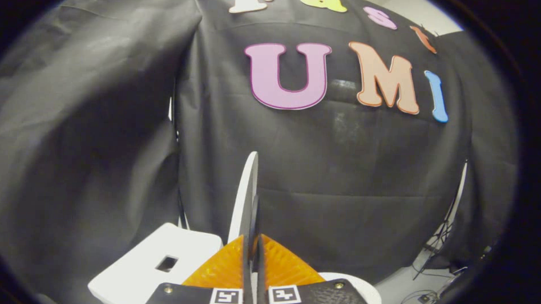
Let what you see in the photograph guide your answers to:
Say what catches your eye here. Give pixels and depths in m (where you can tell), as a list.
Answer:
- toilet lid [245, 194]
- white toilet tank [148, 274]: 0.208 m

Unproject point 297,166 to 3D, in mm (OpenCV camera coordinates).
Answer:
(99, 61, 674)

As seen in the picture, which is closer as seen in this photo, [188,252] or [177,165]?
[188,252]

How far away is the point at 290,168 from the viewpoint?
0.674 meters

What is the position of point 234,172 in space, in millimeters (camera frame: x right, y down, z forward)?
(-131, 86, 674)

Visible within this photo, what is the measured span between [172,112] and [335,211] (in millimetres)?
736

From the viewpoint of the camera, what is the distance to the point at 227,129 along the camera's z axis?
68.2 centimetres

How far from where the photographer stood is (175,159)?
54.8 cm

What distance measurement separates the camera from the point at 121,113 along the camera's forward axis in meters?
0.332

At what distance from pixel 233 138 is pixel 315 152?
0.306 metres

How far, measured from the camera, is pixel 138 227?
0.332 meters

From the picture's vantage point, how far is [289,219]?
67.4cm

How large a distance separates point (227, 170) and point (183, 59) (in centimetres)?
53.5

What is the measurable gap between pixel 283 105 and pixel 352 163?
1.179ft

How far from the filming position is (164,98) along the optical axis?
1.695 ft

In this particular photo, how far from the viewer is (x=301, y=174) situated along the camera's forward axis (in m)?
0.673

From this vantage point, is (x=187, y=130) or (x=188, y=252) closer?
(x=188, y=252)

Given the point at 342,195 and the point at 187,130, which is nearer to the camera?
the point at 187,130
